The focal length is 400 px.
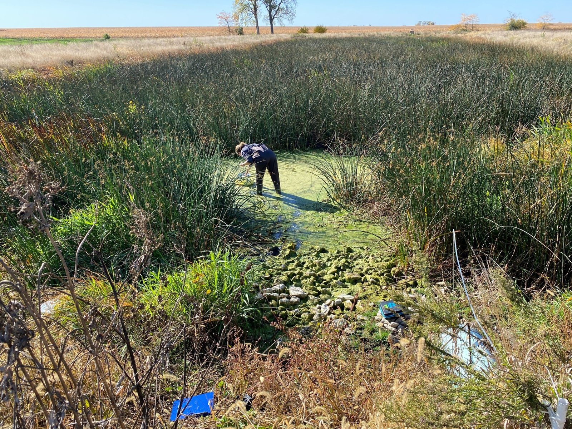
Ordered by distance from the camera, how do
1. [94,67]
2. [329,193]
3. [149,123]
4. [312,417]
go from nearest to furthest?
[312,417]
[329,193]
[149,123]
[94,67]

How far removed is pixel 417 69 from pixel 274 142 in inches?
181

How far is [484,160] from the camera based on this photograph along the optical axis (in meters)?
3.46

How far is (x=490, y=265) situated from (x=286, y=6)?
53.4 meters

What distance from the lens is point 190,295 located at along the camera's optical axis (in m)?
2.71

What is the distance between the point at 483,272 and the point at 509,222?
0.79 m

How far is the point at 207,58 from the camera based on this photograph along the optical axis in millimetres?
13500

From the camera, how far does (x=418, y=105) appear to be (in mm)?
5707

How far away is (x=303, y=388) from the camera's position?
1.95 m

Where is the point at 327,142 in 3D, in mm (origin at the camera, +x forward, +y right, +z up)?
(7008, 722, 1242)

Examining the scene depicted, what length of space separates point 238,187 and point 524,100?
4.82 m

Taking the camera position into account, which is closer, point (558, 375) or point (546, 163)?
point (558, 375)

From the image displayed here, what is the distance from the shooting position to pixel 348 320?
9.10ft

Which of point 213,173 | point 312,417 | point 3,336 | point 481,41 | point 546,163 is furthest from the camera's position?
point 481,41

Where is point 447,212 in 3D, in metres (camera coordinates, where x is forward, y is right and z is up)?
(3.25, 1.30, 0.02)

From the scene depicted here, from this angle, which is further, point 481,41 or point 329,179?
point 481,41

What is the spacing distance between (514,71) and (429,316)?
797 centimetres

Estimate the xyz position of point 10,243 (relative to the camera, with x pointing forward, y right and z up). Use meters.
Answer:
(3.29, -2.24, -0.23)

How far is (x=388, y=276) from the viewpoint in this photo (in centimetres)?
337

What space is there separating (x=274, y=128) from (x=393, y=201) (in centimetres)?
339

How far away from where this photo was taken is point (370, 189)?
15.1ft

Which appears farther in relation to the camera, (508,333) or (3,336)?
(508,333)

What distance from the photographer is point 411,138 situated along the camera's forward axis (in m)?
4.21
